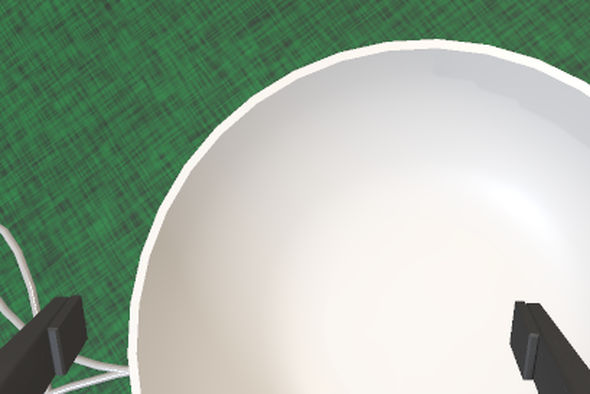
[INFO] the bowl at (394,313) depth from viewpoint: 250 millimeters
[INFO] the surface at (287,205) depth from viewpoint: 248 millimeters
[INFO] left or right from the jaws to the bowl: right
